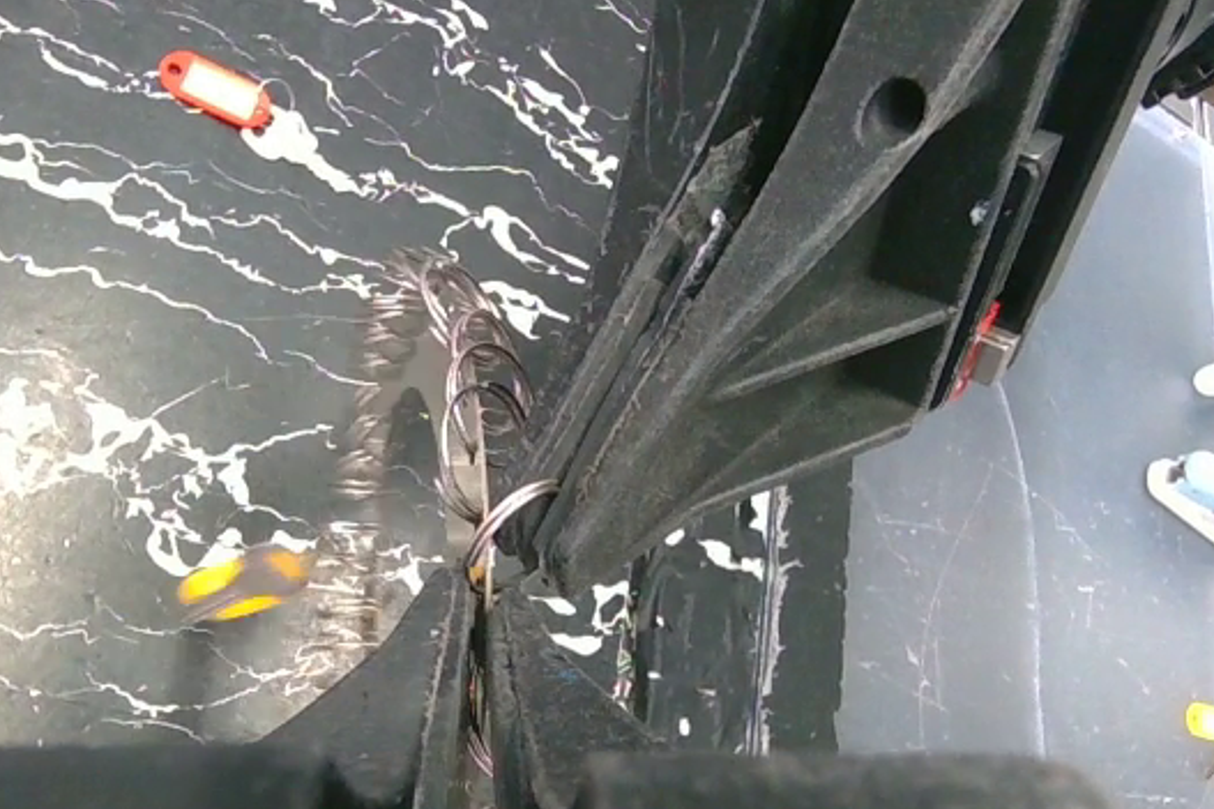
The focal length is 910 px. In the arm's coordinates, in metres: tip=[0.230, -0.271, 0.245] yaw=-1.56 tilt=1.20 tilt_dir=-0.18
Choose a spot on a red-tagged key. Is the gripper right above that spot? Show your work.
Red-tagged key: pixel (203, 84)
Going straight down, the gripper lands at: (221, 678)
Gap right in the image: about -0.033 m
Gap up in the image: about 0.251 m
Image right, in the arm's axes = (cos(yaw), sin(yaw)) = (cos(-1.56), sin(-1.56)) = (0.011, -1.000)
Image up, in the arm's axes = (-sin(yaw), cos(yaw)) = (1.000, 0.011)
Move = gap right * image right + gap up * image up = -0.033 * (0.011, -1.000) + 0.251 * (1.000, 0.011) = (0.251, 0.036) m
New position = tip + move = (0.230, -0.271) + (0.251, 0.036) = (0.481, -0.235) m
Distance to move = sqrt(0.251^2 + 0.036^2) = 0.254 m
Lined up (within 0.02 m)? 0.254 >= 0.02, so no
